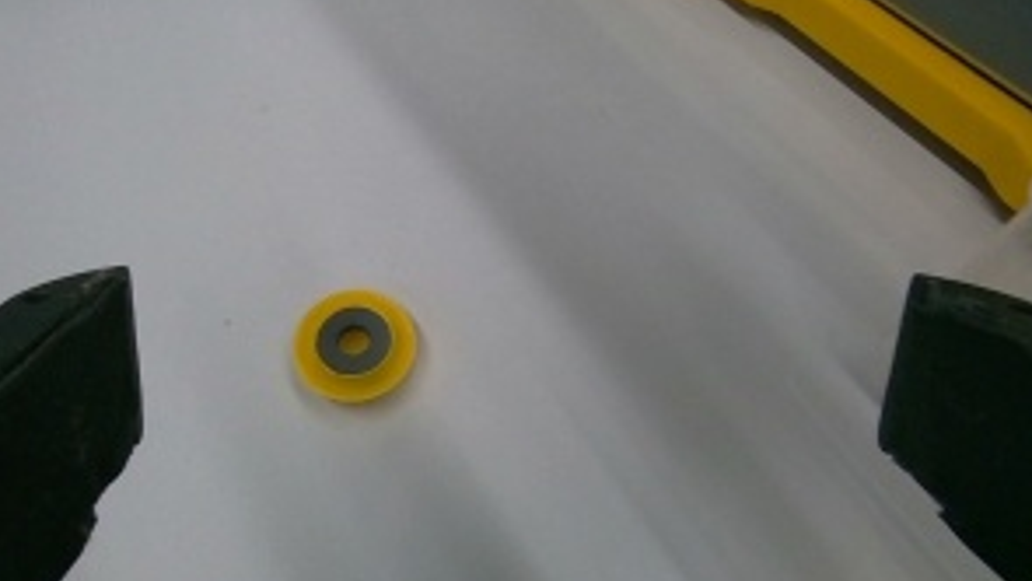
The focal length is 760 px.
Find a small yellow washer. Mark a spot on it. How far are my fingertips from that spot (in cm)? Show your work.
Where the fingertips would meet: at (492, 278), depth ~ 11.2 cm
Small yellow washer: at (358, 330), depth ~ 19.0 cm
Forward = object depth - fingertip depth = 19.0 - 11.2 = 7.8 cm
Right of the fingertips ~ -2.7 cm
Down from the fingertips ~ 1.8 cm
Straight-line distance = sqrt(forward**2 + right**2 + down**2) = sqrt(7.8**2 + (-2.7)**2 + 1.8**2) = 8.4 cm
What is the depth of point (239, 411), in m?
0.181
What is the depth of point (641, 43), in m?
0.247
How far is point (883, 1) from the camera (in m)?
0.220
